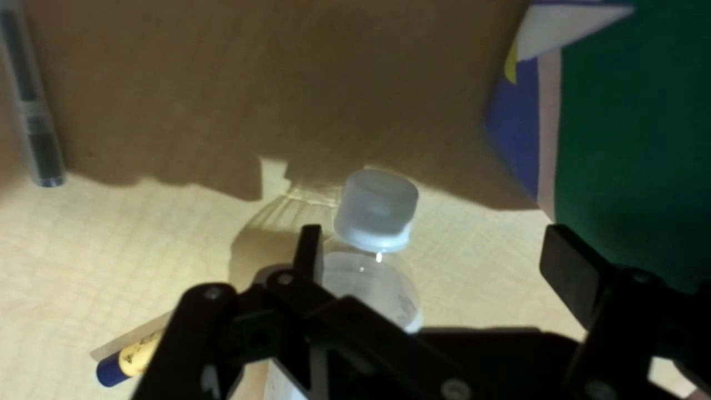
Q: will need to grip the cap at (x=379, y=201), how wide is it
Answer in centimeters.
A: 3.1
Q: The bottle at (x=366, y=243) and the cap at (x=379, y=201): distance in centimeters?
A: 1.9
